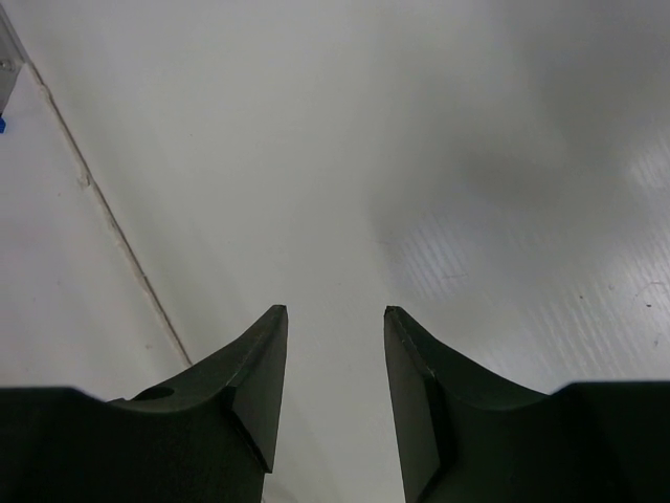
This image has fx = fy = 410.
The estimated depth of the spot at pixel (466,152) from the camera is 20.3 cm.
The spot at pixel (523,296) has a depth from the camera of 20.8 cm.
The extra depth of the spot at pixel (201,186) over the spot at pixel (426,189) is 8.7 cm.
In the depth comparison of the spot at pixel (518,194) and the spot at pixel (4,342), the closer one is the spot at pixel (518,194).
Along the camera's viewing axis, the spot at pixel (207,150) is 29.3 cm out.
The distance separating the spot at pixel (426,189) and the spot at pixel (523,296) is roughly 7.4 cm.
